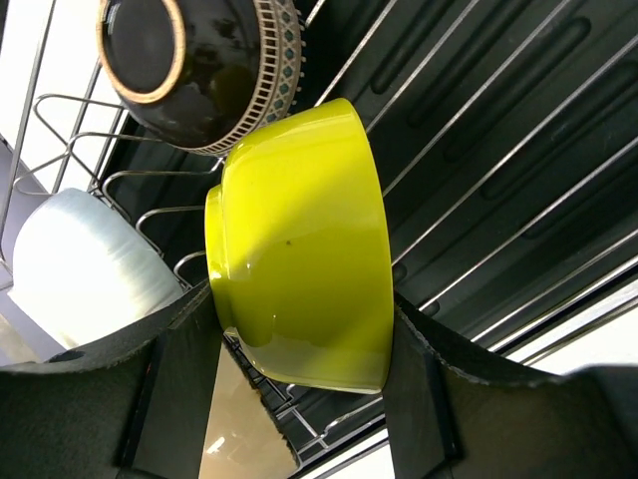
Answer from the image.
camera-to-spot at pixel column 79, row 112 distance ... 35.5 centimeters
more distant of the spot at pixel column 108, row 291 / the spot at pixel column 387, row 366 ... The spot at pixel column 108, row 291
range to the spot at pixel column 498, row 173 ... 21.1 centimeters
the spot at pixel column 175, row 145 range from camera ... 20.9 centimeters
